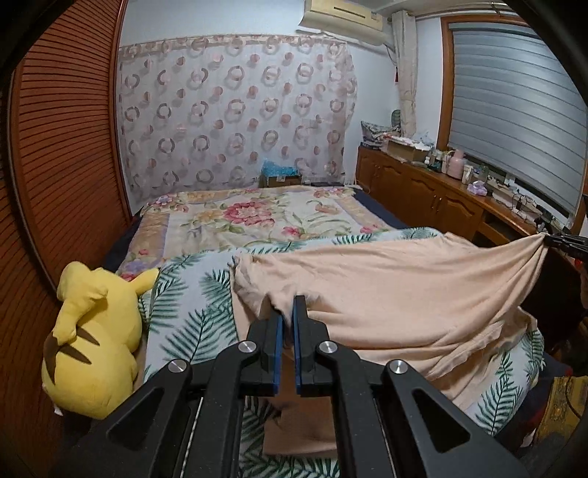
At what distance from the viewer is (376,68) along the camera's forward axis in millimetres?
1667

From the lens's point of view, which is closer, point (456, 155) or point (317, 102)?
point (456, 155)

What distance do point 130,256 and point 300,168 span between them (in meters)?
1.774

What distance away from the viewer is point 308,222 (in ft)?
3.584

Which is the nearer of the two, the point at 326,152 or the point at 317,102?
the point at 317,102

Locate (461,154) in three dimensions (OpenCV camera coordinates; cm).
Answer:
(139.9, -75.5, 132.9)

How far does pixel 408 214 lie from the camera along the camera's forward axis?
1.692 meters

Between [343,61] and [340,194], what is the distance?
143.1 cm

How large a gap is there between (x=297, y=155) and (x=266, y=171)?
34.4 cm

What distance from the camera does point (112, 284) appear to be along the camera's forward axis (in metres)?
0.420

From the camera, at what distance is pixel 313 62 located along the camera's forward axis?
61.48 inches

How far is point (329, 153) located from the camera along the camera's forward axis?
2096mm

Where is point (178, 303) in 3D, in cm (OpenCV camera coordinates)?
(-15.9, 8.0, 29.6)

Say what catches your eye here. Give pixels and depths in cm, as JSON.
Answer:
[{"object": "leaf-print blanket", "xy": [191, 313], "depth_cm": 28.3}, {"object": "bed", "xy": [257, 217], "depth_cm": 111.3}]

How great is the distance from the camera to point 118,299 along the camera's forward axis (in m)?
0.415

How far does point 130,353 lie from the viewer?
0.390 meters

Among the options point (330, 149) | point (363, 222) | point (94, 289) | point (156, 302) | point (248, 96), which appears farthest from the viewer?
point (330, 149)

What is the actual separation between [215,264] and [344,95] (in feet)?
7.132
